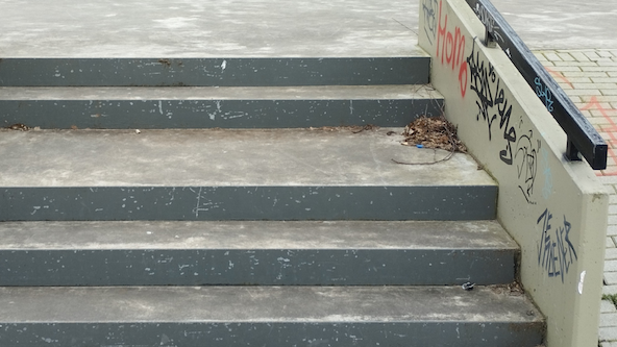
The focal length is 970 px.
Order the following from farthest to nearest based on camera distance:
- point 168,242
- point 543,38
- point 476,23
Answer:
point 543,38 → point 476,23 → point 168,242

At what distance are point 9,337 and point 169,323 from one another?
707mm

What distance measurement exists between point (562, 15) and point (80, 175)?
516cm

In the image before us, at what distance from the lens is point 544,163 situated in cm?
452

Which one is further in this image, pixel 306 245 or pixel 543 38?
pixel 543 38

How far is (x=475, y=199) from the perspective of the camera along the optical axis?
510 centimetres

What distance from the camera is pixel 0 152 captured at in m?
5.29

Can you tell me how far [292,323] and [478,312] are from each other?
866mm

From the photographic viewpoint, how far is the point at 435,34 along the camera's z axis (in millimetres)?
6250

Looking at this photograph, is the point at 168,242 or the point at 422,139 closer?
the point at 168,242

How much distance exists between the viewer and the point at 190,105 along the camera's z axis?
5721 millimetres

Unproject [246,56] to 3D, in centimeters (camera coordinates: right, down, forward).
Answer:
(-39, -74, 614)

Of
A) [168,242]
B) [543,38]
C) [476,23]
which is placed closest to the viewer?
[168,242]

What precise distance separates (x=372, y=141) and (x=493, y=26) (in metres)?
0.95

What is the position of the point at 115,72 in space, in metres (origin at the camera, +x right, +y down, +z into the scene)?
(-1.21, -0.63, 6.00)

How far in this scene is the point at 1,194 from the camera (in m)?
4.83

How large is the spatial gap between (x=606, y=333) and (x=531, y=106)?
1096 millimetres

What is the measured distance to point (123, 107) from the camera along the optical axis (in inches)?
223

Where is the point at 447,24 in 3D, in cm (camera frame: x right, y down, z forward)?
(84, -91, 597)

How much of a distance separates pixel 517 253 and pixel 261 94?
6.30 ft

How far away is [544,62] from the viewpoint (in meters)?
6.75

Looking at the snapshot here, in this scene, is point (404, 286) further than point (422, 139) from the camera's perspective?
No

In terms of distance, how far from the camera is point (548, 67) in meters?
6.66
